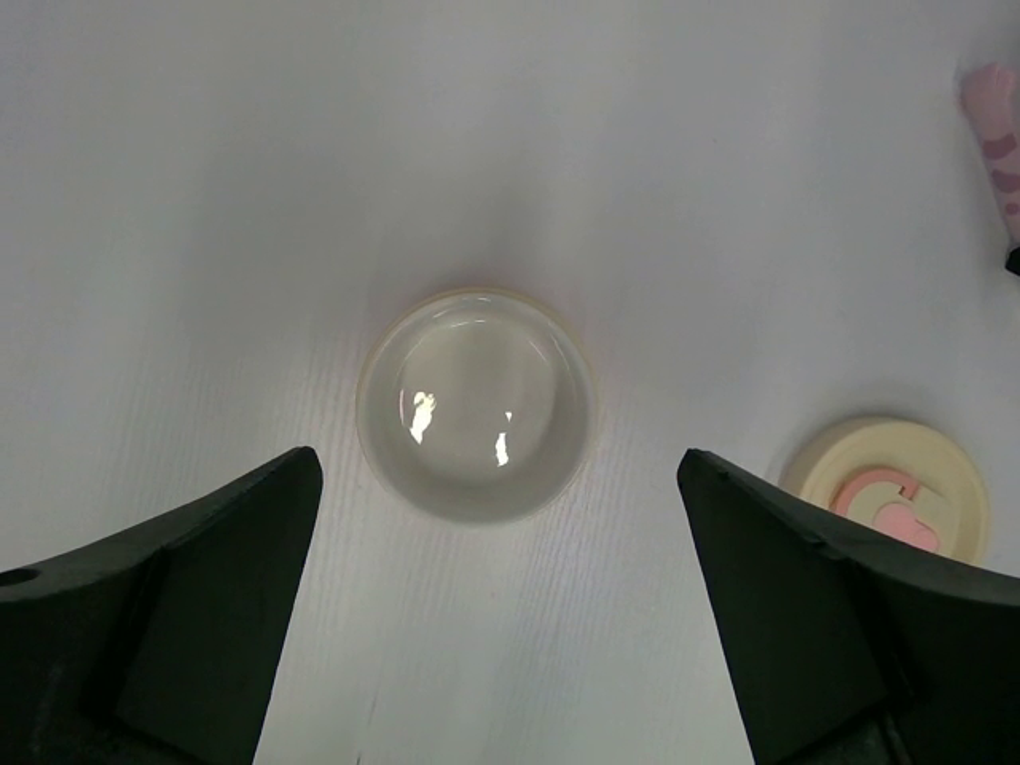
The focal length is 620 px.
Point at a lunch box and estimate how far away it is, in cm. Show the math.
Position in the image: (861, 467)
Opposite edges: (812, 441), (989, 514)
Apparent size = sqrt((989 - 812)^2 + (514 - 441)^2) = 191 px
Actual size ≈ 10.9 cm
Distance from the camera = focal length * actual size / apparent size = 620 * 10.9 / 191 = 35.4 cm
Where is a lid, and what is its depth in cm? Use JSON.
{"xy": [893, 486], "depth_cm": 34.1}
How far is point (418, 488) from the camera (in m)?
0.316
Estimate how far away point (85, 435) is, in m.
0.323
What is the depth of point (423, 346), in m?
0.323
